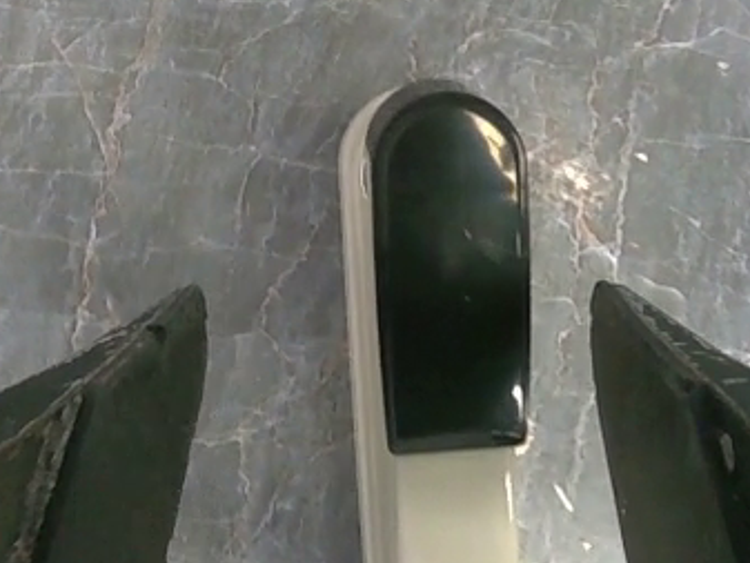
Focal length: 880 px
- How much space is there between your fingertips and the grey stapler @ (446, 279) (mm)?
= 10
